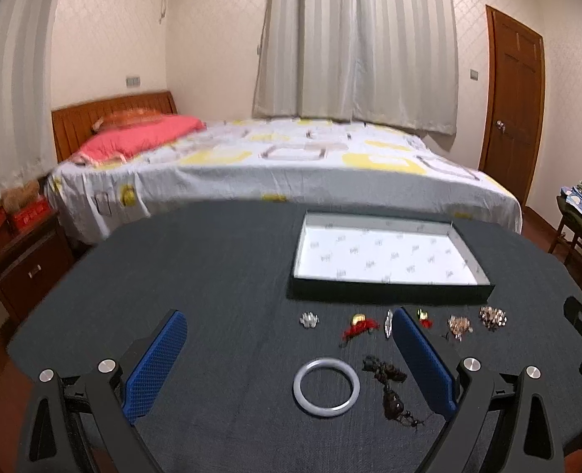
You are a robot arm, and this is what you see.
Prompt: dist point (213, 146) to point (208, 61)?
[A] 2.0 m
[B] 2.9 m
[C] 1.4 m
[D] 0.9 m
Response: C

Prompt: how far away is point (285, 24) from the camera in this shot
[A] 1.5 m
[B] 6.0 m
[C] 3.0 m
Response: A

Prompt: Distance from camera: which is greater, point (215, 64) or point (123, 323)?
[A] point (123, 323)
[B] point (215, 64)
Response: B

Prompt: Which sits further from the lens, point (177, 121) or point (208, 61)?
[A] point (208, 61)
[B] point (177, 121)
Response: A

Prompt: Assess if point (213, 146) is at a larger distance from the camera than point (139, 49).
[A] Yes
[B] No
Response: B

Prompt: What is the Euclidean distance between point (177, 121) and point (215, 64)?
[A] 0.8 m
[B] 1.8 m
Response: A

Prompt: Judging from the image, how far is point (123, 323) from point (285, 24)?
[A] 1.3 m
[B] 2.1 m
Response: B

